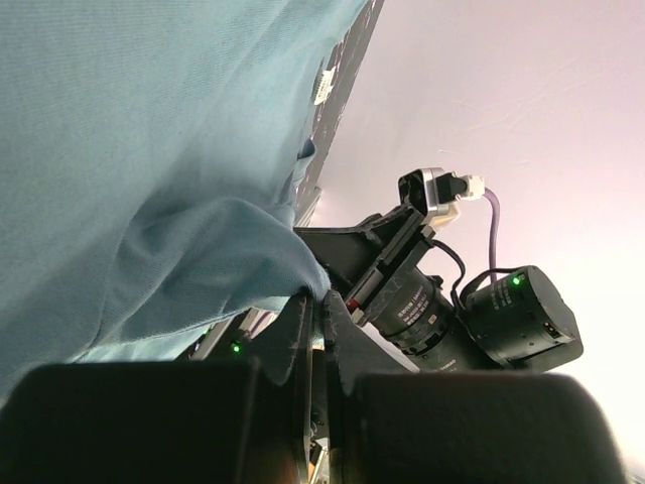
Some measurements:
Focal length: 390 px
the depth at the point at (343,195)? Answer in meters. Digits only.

0.640

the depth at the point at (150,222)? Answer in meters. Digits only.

0.132

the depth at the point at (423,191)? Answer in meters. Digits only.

0.323

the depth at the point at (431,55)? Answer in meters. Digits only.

0.465

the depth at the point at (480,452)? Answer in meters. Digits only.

0.030

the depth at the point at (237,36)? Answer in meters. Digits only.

0.117

